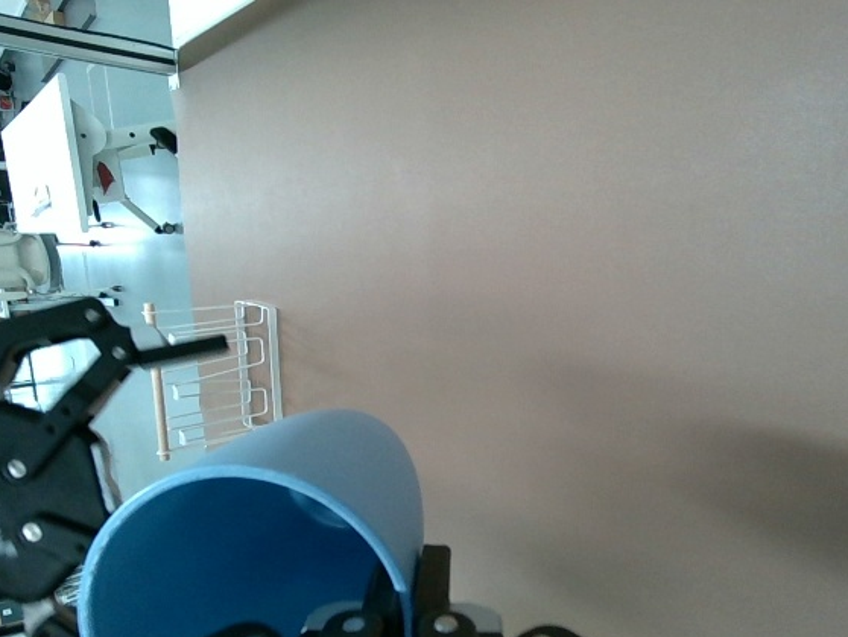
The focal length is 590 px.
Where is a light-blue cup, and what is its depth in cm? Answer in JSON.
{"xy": [275, 531], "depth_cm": 21.0}
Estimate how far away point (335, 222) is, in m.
0.765
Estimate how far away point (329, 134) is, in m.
0.745
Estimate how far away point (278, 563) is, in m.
0.204
